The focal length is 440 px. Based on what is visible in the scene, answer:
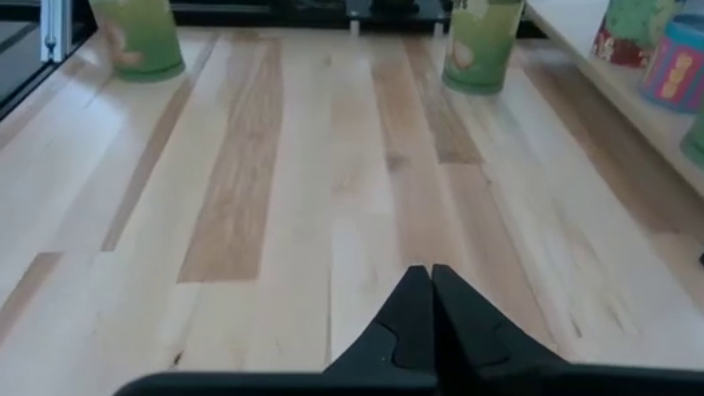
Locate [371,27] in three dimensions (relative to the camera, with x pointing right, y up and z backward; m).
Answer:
(0.026, 0.218, -0.564)

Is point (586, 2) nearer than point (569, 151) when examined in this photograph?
No

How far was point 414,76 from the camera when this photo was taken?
0.478m

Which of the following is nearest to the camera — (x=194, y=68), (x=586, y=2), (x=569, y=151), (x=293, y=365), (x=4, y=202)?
(x=293, y=365)

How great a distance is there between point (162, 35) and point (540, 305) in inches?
16.05

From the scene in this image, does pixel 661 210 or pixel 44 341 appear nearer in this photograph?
pixel 44 341

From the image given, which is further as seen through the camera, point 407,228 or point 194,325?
point 407,228

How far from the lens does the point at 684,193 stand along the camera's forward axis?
32.8 centimetres

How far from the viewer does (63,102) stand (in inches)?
16.49

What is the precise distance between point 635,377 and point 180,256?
0.277m

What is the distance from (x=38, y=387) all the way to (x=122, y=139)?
0.707 ft

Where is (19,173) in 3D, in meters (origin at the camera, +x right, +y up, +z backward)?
(-0.247, 0.018, -0.339)

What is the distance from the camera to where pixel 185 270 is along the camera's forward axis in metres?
0.267

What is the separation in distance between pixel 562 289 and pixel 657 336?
0.055m

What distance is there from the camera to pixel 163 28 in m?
0.429

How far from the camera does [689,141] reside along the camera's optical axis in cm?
28.6

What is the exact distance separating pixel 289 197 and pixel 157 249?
93 mm

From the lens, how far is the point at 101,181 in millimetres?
331

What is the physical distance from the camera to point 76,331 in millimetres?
236

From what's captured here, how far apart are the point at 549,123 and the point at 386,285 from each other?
25.5cm

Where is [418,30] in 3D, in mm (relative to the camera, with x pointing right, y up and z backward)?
(86, 216, -564)

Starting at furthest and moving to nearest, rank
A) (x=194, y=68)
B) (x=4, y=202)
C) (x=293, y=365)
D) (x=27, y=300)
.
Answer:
(x=194, y=68)
(x=4, y=202)
(x=27, y=300)
(x=293, y=365)

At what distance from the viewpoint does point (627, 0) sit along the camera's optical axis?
1.235ft
